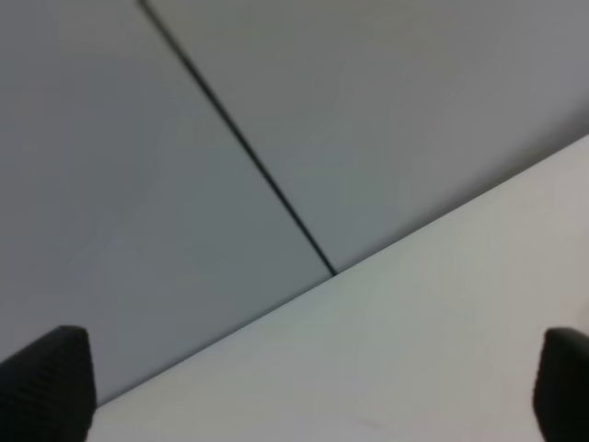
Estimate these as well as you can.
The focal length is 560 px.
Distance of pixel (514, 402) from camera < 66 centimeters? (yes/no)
Yes.
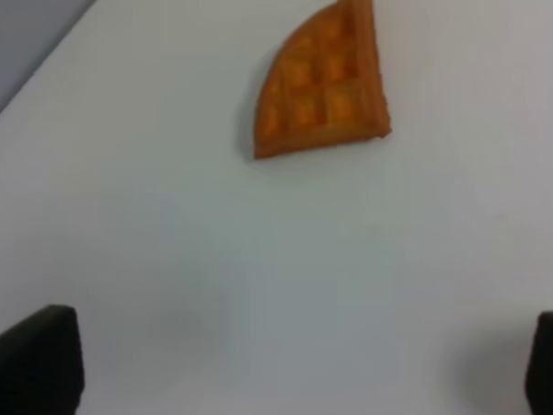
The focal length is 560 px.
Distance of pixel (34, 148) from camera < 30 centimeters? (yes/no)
No.
